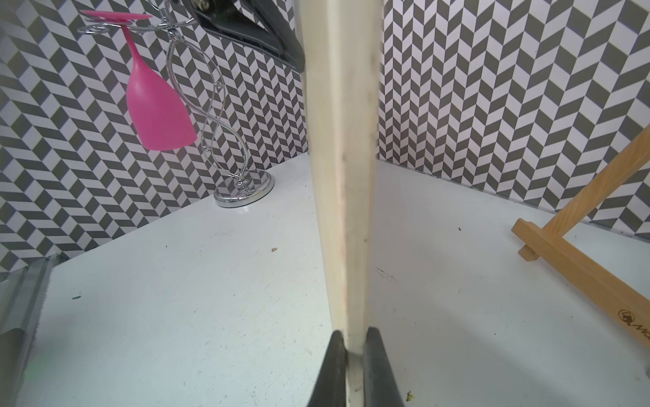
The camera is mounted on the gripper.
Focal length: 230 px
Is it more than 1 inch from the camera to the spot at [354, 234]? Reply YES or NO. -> YES
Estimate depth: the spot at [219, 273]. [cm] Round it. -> 37 centimeters
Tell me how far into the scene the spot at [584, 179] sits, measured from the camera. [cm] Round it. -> 35 centimeters
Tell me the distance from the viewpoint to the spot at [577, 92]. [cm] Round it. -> 32 centimeters
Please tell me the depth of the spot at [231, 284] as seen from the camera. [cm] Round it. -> 35 centimeters
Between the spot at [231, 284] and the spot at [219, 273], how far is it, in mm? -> 39 millimeters
